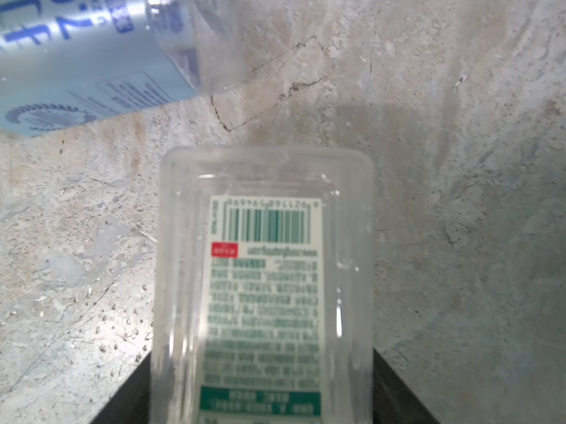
What distance is the blue-capped bottle from the robot's fingertips?
A. 4 in
B. 9 in
C. 6 in
A
